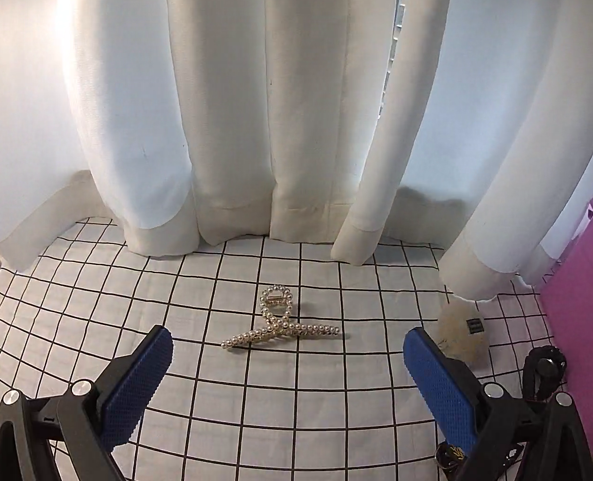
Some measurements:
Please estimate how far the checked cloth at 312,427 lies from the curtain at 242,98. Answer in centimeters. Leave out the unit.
29.1

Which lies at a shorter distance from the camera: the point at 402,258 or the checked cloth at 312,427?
checked cloth at 312,427

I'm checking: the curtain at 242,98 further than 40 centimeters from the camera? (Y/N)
N

